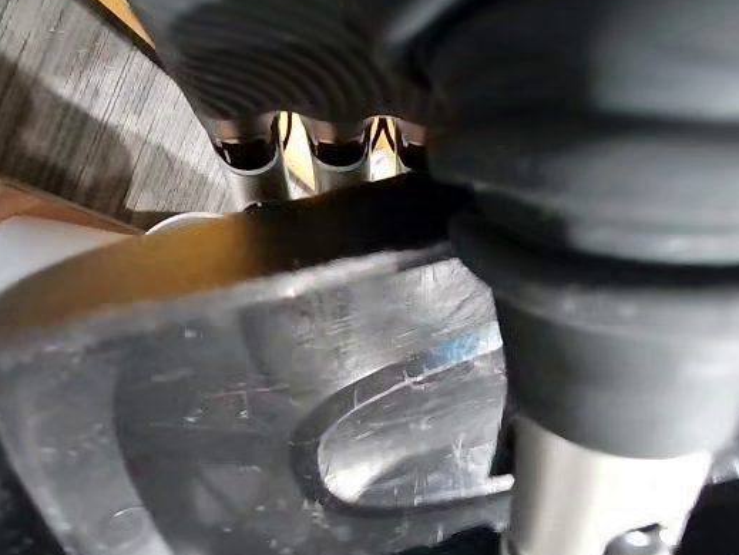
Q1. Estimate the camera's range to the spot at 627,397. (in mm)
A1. Estimated at 53 mm.

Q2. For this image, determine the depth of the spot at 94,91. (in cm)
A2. About 76.1 cm.

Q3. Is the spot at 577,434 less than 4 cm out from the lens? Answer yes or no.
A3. No

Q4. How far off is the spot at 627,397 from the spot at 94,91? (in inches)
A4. It's about 35.7 in.

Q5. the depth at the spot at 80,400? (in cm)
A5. About 13.9 cm from the camera.

